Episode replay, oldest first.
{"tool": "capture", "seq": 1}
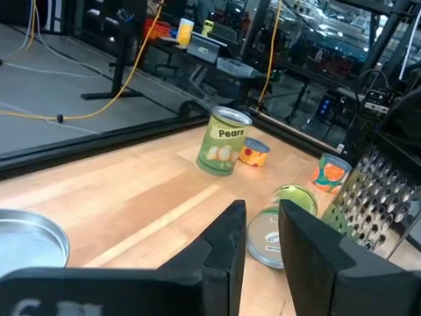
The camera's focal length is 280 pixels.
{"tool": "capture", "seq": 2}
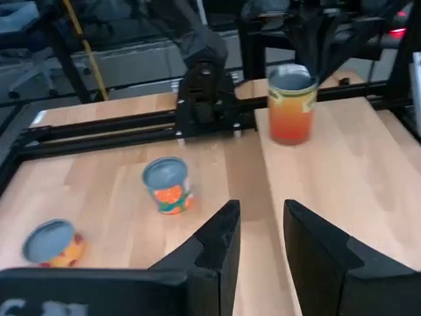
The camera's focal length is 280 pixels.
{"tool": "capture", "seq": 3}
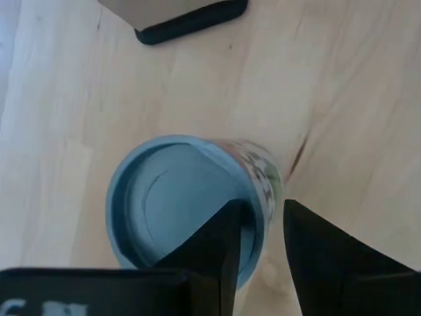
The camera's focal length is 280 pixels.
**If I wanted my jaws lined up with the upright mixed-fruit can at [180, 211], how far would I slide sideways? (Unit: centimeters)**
Just about 3.1 cm to the left.

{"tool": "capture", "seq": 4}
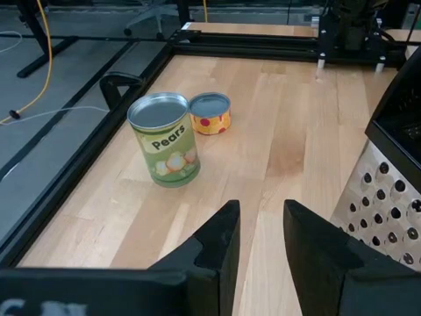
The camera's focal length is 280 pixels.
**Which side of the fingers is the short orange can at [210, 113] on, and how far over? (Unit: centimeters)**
Should be 4.5 cm to the left.

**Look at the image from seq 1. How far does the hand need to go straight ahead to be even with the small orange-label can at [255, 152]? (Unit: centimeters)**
41.9 cm.

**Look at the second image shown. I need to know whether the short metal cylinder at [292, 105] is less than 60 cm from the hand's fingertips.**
yes

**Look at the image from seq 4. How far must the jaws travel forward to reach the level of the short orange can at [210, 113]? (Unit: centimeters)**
31.0 cm more.

